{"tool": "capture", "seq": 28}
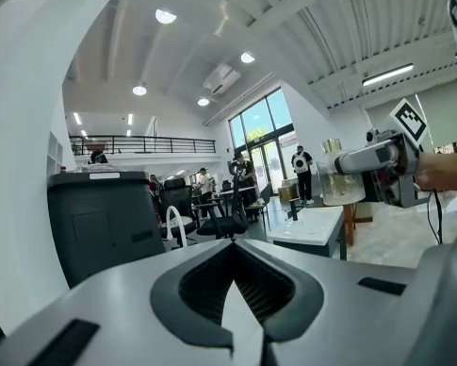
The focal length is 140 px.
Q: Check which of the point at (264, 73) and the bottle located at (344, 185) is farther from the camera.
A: point at (264, 73)
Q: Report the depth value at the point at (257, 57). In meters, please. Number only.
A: 1.15
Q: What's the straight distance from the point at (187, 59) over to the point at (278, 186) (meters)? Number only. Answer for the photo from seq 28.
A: 5.21
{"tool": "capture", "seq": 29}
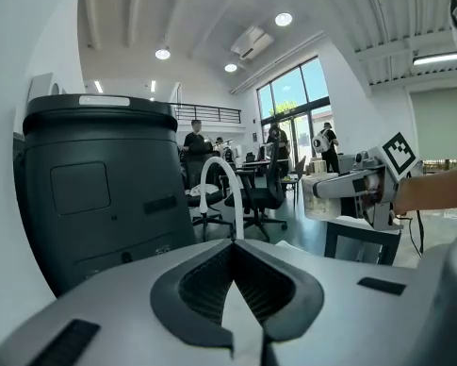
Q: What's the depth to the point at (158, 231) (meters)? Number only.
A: 0.40
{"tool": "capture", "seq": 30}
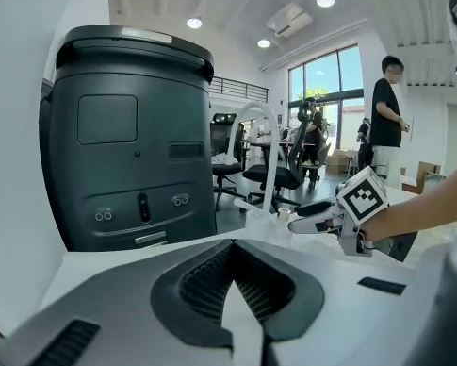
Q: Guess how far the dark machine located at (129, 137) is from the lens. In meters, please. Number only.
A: 0.29
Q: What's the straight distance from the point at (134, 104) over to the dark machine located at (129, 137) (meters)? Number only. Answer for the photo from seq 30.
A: 0.08
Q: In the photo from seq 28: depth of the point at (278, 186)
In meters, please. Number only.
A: 4.72
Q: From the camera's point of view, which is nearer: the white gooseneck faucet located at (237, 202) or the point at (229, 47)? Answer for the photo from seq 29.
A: white gooseneck faucet located at (237, 202)
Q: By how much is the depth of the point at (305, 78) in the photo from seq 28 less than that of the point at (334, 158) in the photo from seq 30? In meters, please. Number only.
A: 1.24
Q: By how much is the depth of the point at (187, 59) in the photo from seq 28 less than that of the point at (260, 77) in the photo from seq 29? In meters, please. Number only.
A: 0.90
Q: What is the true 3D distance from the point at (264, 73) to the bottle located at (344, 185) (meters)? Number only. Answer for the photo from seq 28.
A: 5.22
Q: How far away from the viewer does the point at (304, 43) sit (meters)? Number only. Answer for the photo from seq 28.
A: 1.12
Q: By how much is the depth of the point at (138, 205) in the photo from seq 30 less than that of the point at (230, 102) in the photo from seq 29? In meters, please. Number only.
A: 5.03
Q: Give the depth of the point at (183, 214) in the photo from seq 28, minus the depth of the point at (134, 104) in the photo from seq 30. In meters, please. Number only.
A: 1.66
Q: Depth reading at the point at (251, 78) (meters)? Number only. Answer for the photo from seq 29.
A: 4.38
